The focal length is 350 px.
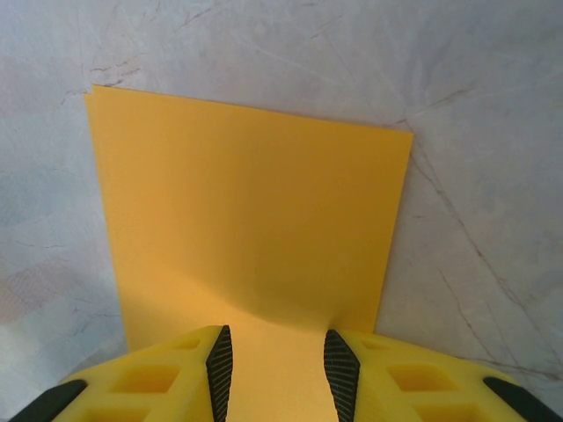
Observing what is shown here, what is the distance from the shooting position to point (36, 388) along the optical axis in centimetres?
22.3

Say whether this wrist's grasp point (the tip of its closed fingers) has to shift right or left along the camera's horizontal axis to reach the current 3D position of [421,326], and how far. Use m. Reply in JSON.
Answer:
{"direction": "right", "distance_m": 0.031}

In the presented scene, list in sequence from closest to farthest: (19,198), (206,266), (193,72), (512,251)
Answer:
(512,251), (193,72), (206,266), (19,198)

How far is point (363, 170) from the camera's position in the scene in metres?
0.071

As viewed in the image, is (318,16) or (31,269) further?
(31,269)

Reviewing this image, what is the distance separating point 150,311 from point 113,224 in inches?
1.38

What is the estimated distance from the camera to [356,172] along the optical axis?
7.2 centimetres

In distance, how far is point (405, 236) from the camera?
72 millimetres

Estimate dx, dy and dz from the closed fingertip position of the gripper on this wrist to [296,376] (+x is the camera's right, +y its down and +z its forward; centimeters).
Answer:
(0.4, 1.4, 1.0)

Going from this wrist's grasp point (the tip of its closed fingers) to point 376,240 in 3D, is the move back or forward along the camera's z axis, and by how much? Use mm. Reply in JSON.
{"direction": "back", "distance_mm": 17}

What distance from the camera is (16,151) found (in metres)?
0.136

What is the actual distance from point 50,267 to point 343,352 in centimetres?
14.1

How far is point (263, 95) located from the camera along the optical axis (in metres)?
0.077

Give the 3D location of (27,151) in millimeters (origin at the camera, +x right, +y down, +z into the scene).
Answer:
(-96, -23, 132)

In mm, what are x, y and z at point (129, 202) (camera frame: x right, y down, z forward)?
(-48, -3, 112)

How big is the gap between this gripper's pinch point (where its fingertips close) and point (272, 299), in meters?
0.012

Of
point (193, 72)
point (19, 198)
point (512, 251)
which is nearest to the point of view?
point (512, 251)

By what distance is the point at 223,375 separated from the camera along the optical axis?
84 millimetres

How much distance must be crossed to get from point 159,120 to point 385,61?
60 mm

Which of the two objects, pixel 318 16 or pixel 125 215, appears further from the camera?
pixel 125 215

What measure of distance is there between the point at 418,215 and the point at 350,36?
0.122 ft

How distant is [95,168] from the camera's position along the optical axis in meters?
0.115

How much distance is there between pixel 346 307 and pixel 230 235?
0.036 metres

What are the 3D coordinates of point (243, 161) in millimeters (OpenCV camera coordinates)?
(-8, -13, 85)

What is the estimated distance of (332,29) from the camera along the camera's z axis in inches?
2.57

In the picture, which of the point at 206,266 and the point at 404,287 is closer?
the point at 404,287
